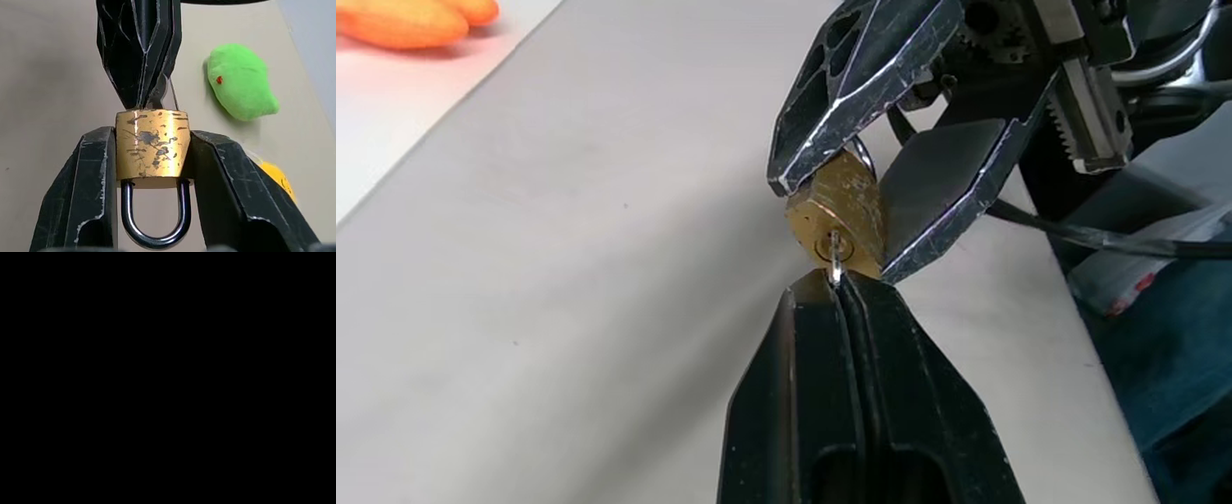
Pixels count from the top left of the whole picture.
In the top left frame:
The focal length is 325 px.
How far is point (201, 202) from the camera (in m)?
0.09
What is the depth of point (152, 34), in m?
0.11
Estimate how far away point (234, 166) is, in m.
0.07
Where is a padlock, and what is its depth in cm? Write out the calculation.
Location: (152, 141)
Opposite edges: (152, 109), (154, 248)
Size in the image = √((154 - 152)² + (248 - 109)²) = 139 px
True size ≈ 3.9 cm
Depth = focal length · true size / size in the image = 325 · 3.9 / 139 = 9.1 cm
